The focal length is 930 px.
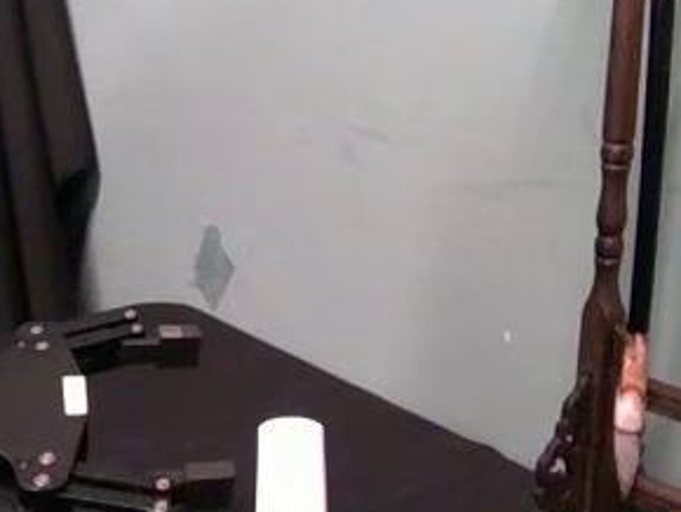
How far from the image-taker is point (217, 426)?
60.4 centimetres

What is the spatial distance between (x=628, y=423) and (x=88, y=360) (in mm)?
224

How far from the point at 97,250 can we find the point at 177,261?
184mm

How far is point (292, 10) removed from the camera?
65.1cm

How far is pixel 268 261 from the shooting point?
738mm

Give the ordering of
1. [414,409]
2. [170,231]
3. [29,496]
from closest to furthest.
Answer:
1. [29,496]
2. [414,409]
3. [170,231]

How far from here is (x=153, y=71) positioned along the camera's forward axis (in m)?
0.823

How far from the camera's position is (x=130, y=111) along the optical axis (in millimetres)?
872

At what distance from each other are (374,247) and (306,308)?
0.102 metres

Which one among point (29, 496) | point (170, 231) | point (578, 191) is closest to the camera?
point (29, 496)

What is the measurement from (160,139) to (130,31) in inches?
4.08

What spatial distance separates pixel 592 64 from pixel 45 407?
31.2 cm

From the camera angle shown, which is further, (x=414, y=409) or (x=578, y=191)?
(x=414, y=409)

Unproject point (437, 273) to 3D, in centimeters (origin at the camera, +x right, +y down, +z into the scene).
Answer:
(5.9, 1.1, 58.7)

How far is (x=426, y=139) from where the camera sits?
574 millimetres

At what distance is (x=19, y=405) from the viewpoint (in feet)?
1.084

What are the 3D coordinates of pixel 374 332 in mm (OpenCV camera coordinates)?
(22, 53, 646)

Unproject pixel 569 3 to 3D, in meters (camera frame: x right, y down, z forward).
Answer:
(0.113, -0.126, 0.478)

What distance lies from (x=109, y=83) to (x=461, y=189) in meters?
0.469

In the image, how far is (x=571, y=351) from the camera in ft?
1.687

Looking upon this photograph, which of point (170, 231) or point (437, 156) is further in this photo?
point (170, 231)

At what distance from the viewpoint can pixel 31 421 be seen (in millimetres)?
326
